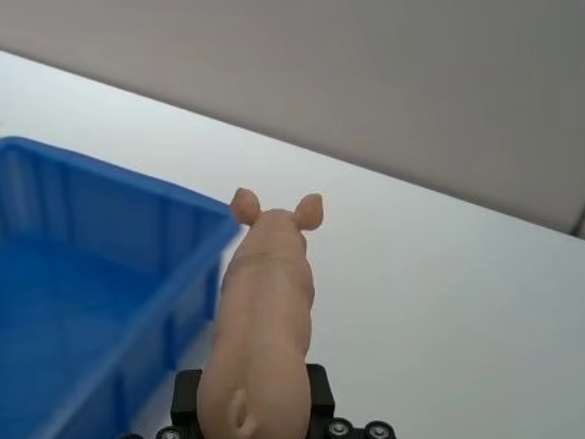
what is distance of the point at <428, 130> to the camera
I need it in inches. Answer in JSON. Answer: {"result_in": 20.2}
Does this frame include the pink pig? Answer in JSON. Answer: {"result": true}
